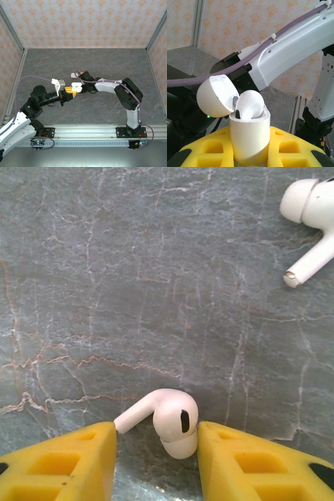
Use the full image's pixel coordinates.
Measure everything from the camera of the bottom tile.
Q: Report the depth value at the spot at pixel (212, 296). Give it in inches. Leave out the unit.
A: 3.8
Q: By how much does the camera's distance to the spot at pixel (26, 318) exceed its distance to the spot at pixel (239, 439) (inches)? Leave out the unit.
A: 1.5
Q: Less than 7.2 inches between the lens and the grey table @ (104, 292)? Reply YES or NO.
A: YES
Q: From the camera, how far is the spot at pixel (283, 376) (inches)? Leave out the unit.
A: 3.5
